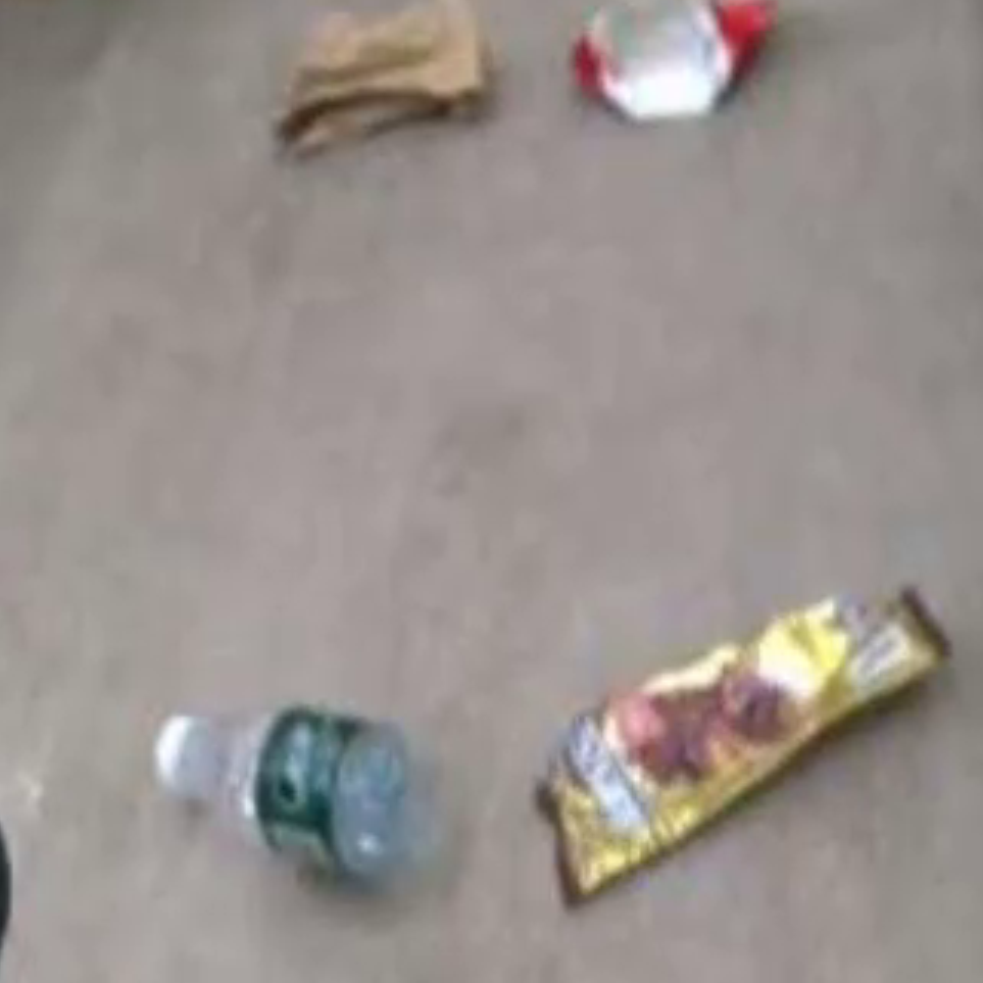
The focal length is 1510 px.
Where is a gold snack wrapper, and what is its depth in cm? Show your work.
Position in the image: (672, 754)
Endpoints: (551, 826), (930, 613)
Apparent size = sqrt((930 - 551)**2 + (826 - 613)**2) = 435 px
Physical size ~ 20.2 cm
Distance from the camera = focal length * physical size / apparent size = 1510 * 20.2 / 435 = 70.1 cm
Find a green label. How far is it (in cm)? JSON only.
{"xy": [304, 748], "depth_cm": 73.0}
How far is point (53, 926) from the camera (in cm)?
80.0
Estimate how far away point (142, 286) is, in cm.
117.7
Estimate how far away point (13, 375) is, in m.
1.154
